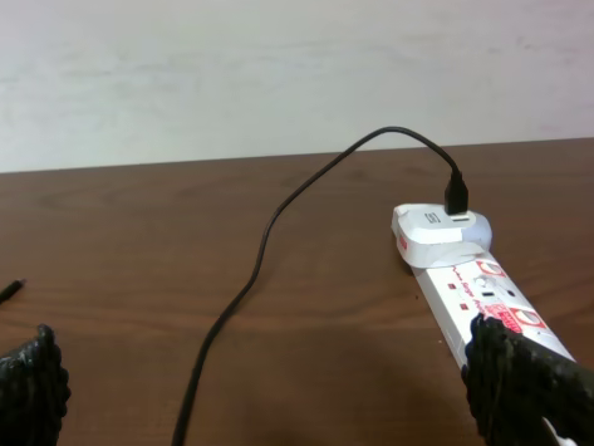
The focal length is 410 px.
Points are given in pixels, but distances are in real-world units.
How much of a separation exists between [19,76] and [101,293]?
377mm

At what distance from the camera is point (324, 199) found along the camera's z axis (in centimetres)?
49.4

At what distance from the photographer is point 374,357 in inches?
11.72

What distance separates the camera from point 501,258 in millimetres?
389

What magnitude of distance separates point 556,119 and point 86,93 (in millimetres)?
655

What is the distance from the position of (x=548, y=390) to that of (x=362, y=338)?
0.24 meters

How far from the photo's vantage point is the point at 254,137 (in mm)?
586

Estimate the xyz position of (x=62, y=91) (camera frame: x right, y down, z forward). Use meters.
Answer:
(-0.329, -0.185, 0.537)

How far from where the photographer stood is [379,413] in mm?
261

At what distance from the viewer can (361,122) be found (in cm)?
58.1

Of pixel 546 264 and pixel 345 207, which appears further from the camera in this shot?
pixel 345 207

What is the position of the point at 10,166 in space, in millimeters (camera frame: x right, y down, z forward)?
(-447, -88, 592)

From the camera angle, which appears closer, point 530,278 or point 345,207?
point 530,278

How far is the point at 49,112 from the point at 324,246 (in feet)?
1.47

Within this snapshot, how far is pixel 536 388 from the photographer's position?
0.256ft

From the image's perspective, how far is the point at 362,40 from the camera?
526 mm

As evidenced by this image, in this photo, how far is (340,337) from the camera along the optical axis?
313 millimetres

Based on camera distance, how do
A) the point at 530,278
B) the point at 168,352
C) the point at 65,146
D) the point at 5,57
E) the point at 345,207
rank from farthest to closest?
the point at 65,146 → the point at 5,57 → the point at 345,207 → the point at 530,278 → the point at 168,352

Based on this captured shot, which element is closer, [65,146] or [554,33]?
[554,33]

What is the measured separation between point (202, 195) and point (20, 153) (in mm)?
318

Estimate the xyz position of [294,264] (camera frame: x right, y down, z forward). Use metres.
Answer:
(-0.003, 0.039, 0.389)

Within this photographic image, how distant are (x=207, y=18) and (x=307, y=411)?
0.46 m

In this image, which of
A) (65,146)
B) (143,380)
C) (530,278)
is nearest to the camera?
(143,380)
